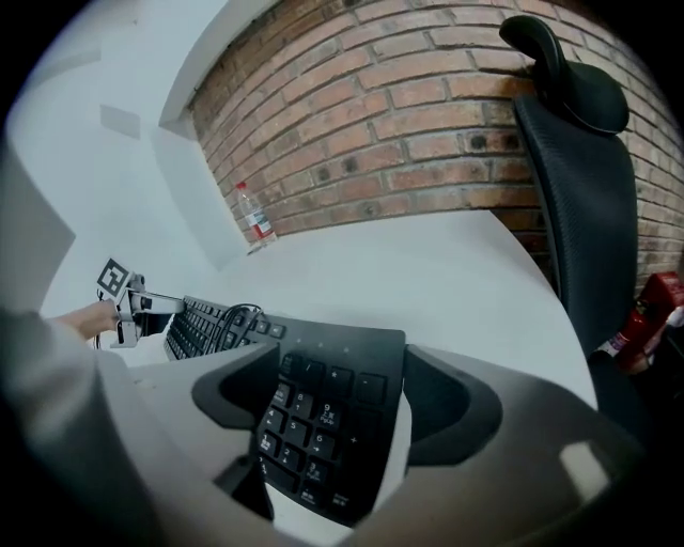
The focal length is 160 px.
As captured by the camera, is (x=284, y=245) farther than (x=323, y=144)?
Yes

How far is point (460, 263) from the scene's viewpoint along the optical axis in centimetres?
19.1

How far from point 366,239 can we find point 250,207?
1.254 ft

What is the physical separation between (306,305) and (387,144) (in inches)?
14.35

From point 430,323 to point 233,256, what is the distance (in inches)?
30.83

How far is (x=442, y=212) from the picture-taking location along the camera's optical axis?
0.336 meters

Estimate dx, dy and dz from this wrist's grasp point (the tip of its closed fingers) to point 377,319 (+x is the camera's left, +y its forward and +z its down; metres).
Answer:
(-0.046, 0.061, 0.003)

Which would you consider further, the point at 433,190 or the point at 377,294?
the point at 433,190

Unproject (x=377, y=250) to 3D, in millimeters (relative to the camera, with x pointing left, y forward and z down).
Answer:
(-64, 284, -31)

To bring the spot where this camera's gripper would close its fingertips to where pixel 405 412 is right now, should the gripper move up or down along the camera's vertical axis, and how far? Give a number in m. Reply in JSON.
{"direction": "down", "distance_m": 0.057}

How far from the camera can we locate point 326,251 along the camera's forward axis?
13.76 inches

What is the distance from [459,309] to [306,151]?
1.536 feet

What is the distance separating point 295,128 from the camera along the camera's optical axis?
1.101 ft

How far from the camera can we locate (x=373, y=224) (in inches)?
15.46

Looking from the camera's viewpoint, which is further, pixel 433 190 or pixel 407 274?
pixel 433 190

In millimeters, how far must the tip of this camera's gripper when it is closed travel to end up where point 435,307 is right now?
118

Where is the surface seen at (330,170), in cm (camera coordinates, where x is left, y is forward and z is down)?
(2.9, 37.9, -25.2)

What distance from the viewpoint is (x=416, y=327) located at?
0.145 metres

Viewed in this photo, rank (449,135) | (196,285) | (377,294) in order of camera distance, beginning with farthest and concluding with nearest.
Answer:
(196,285) → (449,135) → (377,294)

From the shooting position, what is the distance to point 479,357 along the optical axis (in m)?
0.099

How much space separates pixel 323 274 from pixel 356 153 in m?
0.292

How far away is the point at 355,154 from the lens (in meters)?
0.334

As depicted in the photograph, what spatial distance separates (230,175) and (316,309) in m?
0.641

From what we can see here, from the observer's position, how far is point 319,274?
28.3cm

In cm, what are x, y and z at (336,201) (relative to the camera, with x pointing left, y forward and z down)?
(1.6, 42.7, -18.4)

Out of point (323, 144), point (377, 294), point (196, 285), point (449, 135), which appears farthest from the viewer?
point (196, 285)

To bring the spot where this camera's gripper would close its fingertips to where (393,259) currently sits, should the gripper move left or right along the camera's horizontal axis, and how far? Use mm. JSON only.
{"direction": "right", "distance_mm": 89}
